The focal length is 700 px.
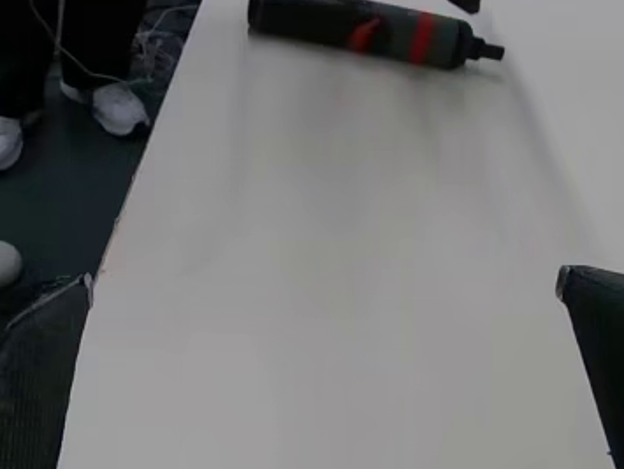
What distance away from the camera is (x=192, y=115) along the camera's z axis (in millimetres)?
384

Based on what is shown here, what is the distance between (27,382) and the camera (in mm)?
76

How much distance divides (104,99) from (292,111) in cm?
119.8

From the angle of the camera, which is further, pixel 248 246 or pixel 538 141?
pixel 538 141

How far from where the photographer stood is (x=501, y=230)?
1.171 feet

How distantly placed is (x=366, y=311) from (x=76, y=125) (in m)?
1.421

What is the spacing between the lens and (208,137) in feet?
1.220

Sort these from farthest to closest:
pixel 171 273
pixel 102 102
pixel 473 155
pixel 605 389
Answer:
pixel 102 102
pixel 473 155
pixel 171 273
pixel 605 389

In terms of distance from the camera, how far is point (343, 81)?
43.2cm

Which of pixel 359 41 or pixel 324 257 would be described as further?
pixel 359 41

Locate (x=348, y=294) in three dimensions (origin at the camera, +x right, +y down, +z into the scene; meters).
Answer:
(0.016, 0.026, 0.310)

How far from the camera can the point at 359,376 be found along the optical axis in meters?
0.281

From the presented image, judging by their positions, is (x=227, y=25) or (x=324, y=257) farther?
(x=227, y=25)

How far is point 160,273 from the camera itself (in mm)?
301

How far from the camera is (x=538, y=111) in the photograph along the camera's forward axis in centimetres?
44.2

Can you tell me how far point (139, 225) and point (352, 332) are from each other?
10.9 centimetres

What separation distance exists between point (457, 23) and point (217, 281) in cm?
25.5

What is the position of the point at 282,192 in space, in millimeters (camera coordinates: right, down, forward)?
(-16, -21, 351)

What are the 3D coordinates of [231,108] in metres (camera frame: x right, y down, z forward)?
(-0.047, -0.072, 0.394)

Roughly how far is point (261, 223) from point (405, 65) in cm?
18.5

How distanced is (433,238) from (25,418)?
285mm

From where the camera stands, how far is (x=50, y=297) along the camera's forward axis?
0.085m

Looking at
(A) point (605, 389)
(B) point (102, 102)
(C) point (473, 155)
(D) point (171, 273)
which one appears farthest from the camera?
(B) point (102, 102)
